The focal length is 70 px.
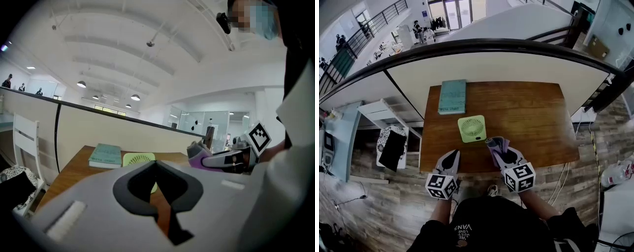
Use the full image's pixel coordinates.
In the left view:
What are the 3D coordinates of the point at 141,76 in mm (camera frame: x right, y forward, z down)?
(-794, 3639, -2654)

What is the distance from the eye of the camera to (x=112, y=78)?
3.668 m

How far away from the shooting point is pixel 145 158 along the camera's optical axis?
0.878 feet

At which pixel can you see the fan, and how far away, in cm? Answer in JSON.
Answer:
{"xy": [138, 159], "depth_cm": 25.1}

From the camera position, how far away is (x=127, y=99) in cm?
543.0

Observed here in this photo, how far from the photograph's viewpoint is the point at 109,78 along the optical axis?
11.980 ft

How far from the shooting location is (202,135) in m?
1.258

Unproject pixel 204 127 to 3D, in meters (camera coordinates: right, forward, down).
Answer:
(2.524, 3.418, 0.161)

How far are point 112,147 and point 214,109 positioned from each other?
4.157 m

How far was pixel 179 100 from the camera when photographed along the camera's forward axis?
2.743m

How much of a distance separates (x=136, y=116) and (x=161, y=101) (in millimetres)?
2864

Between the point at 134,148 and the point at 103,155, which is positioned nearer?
the point at 103,155

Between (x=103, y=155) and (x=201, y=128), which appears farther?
(x=201, y=128)

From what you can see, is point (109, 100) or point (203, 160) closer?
point (203, 160)

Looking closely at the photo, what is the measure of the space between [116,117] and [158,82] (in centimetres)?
418.1

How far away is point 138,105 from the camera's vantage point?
586.7 centimetres

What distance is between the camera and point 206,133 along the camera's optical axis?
5.240 feet

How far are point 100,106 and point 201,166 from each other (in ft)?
20.846
